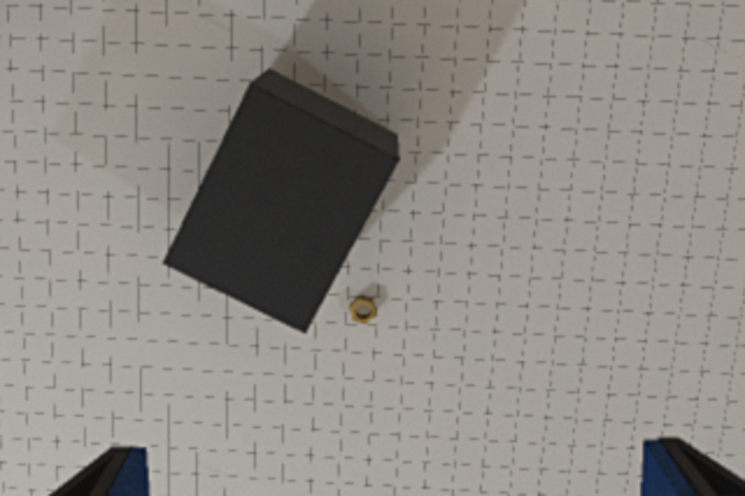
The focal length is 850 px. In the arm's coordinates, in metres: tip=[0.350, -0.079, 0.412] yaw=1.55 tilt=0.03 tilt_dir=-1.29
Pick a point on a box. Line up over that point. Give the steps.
Box: at (285, 199)
Going straight down, the gripper lands at: (388, 113)
Offset right in the picture: about -0.045 m
Offset up in the picture: about -0.028 m
Picture right, in the arm's axes = (cos(yaw), sin(yaw)) = (cos(1.55), sin(1.55)) = (0.021, 1.000)
Picture up, in the arm's axes = (-sin(yaw), cos(yaw)) = (-1.000, 0.021)
Move = offset right * picture right + offset up * picture up = -0.045 * (0.021, 1.000) + (-0.028) * (-1.000, 0.021) = (0.027, -0.046) m
New position = tip + move = (0.350, -0.079) + (0.027, -0.046) = (0.377, -0.125) m
Distance to move = sqrt(0.027^2 + (-0.046)^2) = 0.053 m
Already lined up (within 0.02 m)? 0.053 >= 0.02, so no
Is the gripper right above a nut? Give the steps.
Nut: at (357, 315)
Going straight down, the gripper lands at: (388, 113)
Offset right in the picture: about -0.017 m
Offset up in the picture: about -0.108 m
Picture right, in the arm's axes = (cos(yaw), sin(yaw)) = (cos(1.55), sin(1.55)) = (0.021, 1.000)
Picture up, in the arm's axes = (-sin(yaw), cos(yaw)) = (-1.000, 0.021)
Move = offset right * picture right + offset up * picture up = -0.017 * (0.021, 1.000) + (-0.108) * (-1.000, 0.021) = (0.108, -0.019) m
New position = tip + move = (0.350, -0.079) + (0.108, -0.019) = (0.458, -0.098) m
Distance to move = sqrt(0.108^2 + (-0.019)^2) = 0.110 m
Lined up (within 0.02 m)? 0.110 >= 0.02, so no
